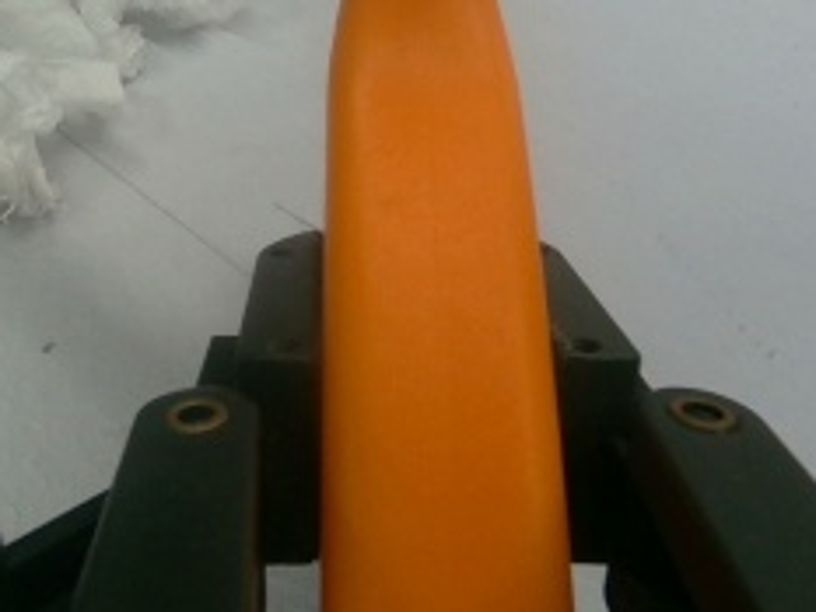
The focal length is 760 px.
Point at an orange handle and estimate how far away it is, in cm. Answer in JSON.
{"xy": [446, 596], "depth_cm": 6.5}
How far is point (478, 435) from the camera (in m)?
0.071
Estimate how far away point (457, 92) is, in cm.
9.0
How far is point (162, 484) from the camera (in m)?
0.063
